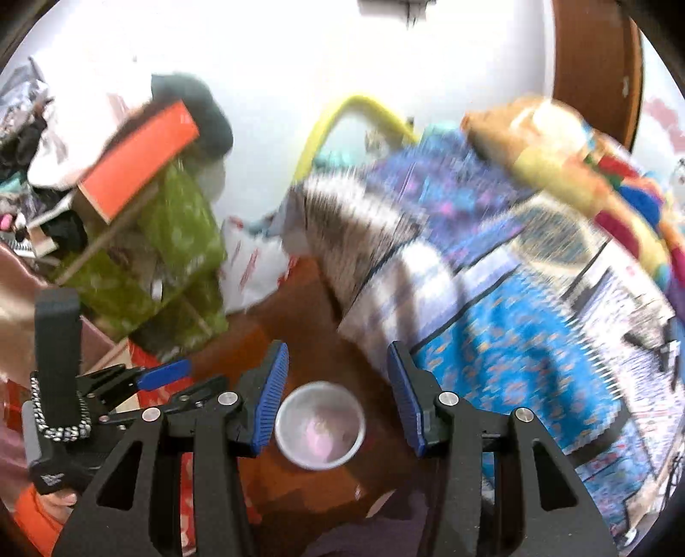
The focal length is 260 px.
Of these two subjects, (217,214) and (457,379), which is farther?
(217,214)

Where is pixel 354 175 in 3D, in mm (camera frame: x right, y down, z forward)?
(37, -201, 463)

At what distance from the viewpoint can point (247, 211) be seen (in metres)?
1.05

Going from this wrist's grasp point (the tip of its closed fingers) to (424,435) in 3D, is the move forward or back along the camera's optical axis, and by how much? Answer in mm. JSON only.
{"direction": "back", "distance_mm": 66}

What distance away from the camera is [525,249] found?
0.32m

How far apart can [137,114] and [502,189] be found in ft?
2.45

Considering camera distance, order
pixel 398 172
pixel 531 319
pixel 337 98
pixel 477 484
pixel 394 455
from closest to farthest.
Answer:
pixel 477 484 → pixel 531 319 → pixel 398 172 → pixel 394 455 → pixel 337 98

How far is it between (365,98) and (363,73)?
4.94 inches

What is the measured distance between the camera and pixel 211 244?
0.58m

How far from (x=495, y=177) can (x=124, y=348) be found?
94.2cm

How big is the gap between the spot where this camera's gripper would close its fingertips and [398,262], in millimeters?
208

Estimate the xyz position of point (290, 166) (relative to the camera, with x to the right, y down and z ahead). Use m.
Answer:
(-0.186, -0.491, 1.018)

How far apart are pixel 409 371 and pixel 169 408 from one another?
5.59 inches

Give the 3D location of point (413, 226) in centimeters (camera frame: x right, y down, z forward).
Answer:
(10.2, -7.5, 32.7)

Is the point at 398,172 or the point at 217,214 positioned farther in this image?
the point at 217,214

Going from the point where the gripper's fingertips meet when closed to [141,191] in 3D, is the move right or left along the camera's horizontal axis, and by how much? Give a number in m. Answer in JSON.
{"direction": "left", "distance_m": 0.374}

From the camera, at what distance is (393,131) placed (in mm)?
1124

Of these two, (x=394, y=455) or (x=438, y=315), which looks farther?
(x=394, y=455)

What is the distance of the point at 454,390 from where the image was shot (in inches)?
11.06

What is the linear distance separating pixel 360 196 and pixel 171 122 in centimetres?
39.6

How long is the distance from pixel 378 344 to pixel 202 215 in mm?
475

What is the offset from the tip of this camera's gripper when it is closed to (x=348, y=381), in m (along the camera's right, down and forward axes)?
(0.039, 0.242, 0.587)

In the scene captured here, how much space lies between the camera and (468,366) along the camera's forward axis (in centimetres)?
27.1

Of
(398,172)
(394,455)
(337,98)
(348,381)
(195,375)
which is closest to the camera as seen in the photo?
(398,172)

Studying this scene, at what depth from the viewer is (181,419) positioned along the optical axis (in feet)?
0.22

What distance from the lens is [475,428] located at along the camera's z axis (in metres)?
0.06

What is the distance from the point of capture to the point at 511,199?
36.2 cm
